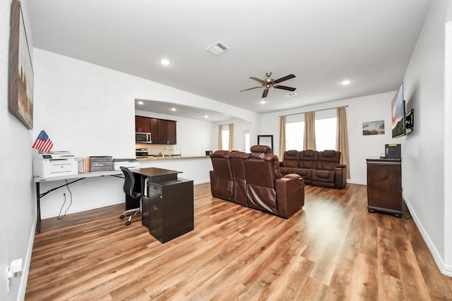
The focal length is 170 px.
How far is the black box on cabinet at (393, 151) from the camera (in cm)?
311.3
